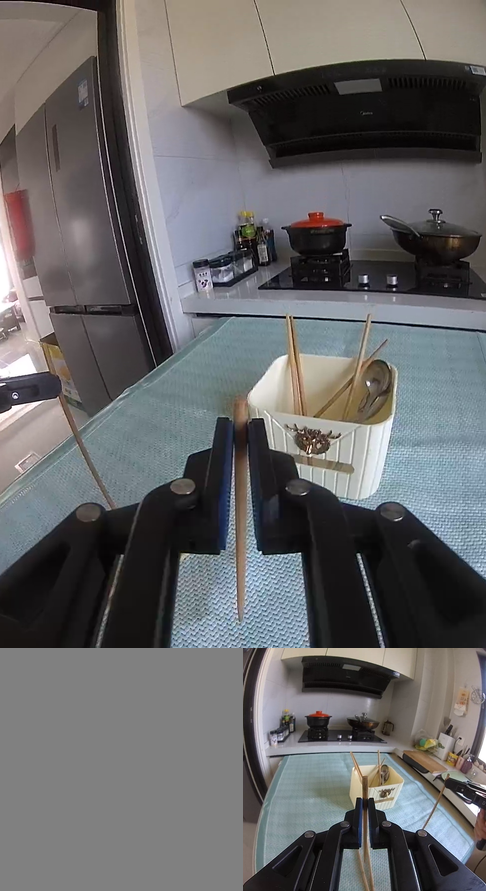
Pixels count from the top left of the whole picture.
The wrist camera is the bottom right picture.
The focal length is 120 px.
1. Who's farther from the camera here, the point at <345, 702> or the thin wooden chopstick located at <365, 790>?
the point at <345, 702>
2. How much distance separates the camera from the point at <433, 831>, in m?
approx. 0.338 m
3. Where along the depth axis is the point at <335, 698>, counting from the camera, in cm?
approx. 106.8 cm
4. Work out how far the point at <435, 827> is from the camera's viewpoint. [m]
approx. 0.351 m
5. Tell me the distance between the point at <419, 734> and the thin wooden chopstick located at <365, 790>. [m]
approx. 1.106 m
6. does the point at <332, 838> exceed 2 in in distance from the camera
yes
